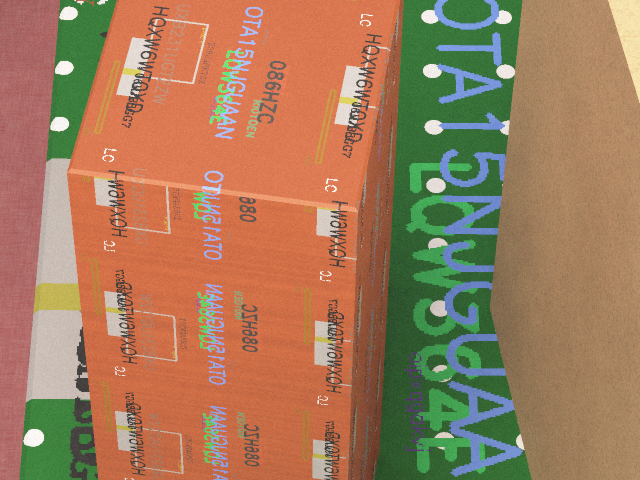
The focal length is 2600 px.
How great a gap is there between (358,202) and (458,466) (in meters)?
0.224

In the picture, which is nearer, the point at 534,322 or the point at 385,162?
the point at 385,162

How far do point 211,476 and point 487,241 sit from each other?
0.194 m

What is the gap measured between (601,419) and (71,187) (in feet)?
0.542

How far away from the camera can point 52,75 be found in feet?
6.597

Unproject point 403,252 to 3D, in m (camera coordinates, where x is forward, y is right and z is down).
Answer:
(0.846, 0.027, 0.004)

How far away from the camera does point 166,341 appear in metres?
0.639

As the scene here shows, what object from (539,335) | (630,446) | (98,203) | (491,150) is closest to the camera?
(98,203)

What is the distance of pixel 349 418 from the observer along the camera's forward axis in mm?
652

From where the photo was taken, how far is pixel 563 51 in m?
0.673

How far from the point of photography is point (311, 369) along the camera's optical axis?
638 millimetres

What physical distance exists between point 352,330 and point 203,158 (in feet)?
0.196

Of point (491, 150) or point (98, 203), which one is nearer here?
point (98, 203)

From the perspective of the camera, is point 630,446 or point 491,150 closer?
point 630,446

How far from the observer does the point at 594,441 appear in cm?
69.2

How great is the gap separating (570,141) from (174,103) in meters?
0.123

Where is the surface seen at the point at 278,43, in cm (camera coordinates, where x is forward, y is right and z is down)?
(61.7, -1.0, -4.7)

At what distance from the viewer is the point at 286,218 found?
59.3 centimetres

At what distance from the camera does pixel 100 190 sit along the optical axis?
596 mm

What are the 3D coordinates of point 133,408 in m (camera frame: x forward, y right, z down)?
(0.665, -0.048, 0.043)

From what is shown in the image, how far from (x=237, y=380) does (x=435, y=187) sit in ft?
0.751

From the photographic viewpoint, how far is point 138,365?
649 millimetres

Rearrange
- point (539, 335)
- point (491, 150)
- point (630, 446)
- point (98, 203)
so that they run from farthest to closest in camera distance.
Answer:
point (491, 150)
point (539, 335)
point (630, 446)
point (98, 203)
